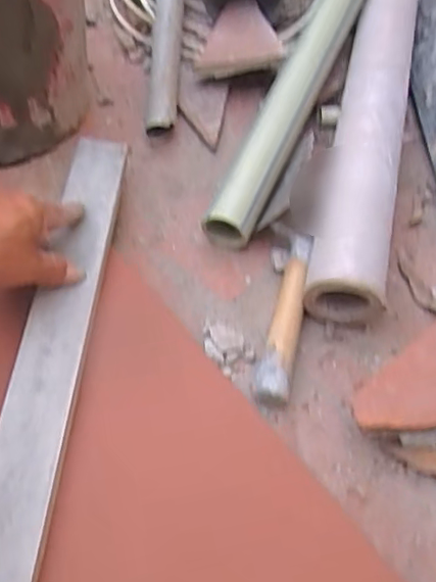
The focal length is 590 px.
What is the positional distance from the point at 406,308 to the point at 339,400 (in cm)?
13.1

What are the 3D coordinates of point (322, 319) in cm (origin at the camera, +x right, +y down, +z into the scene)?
(10.1, 2.8, 56.7)

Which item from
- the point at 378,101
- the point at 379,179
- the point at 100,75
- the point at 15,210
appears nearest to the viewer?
the point at 15,210

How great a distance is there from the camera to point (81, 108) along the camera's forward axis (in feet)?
2.302

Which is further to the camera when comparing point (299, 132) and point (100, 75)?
point (100, 75)

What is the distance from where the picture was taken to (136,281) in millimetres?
580

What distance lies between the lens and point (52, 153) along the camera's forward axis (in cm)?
66.9

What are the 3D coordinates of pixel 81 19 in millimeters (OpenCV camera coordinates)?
(-142, -281, 628)

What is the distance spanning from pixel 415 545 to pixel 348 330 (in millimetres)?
202

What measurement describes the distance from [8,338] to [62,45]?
299mm

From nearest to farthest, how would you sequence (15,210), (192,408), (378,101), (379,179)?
(15,210) → (192,408) → (379,179) → (378,101)

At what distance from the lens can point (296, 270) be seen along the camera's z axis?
0.582 m

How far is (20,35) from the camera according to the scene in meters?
0.543

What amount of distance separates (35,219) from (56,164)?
0.229 metres

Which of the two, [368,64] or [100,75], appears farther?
[100,75]

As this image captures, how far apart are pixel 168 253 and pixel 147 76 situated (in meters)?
0.291

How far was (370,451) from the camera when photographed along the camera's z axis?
504mm

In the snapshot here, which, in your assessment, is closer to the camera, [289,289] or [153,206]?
[289,289]

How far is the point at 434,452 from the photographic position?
1.650ft

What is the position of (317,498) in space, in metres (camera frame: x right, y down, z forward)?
(0.082, 0.172, 0.476)

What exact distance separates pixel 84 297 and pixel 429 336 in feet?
1.050

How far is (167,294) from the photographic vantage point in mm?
579

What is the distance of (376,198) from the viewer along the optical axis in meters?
0.574
